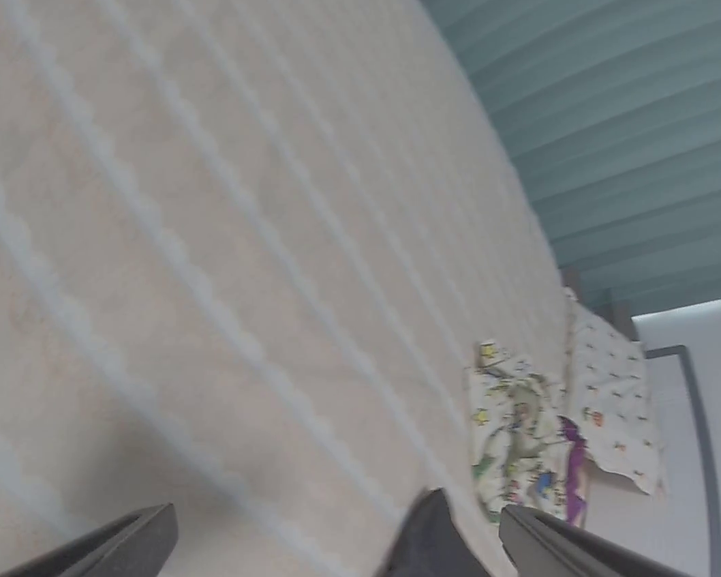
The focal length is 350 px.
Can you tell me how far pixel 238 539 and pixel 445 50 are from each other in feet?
3.924

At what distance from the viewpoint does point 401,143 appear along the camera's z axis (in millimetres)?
506

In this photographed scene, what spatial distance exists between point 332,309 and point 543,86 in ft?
4.794

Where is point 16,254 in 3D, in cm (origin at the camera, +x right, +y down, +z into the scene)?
(-17.8, -2.5, 13.7)

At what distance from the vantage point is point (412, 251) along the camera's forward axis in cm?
43.9

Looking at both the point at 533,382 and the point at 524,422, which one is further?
the point at 533,382

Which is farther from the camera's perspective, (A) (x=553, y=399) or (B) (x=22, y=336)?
(A) (x=553, y=399)

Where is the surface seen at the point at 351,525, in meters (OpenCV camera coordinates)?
(-0.005, 0.196, 0.254)

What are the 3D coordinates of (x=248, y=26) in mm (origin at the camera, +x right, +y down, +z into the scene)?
(-112, -282, 324)

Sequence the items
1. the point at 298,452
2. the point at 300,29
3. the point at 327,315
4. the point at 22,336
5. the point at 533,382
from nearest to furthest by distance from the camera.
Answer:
the point at 22,336
the point at 298,452
the point at 327,315
the point at 300,29
the point at 533,382

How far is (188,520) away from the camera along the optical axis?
16.3cm

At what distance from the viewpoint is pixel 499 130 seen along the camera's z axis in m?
1.419

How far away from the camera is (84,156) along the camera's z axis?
0.582 ft

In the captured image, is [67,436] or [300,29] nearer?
[67,436]

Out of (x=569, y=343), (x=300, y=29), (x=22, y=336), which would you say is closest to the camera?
(x=22, y=336)

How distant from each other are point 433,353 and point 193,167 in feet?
1.042

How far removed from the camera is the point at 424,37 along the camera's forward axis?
830 millimetres

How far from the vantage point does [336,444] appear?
0.873 ft

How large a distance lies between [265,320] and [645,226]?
1.737 metres

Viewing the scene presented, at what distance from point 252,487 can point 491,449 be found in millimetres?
355

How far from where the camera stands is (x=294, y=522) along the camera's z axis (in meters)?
0.216

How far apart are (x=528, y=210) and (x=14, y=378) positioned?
4.259 feet

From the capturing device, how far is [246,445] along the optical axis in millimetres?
209
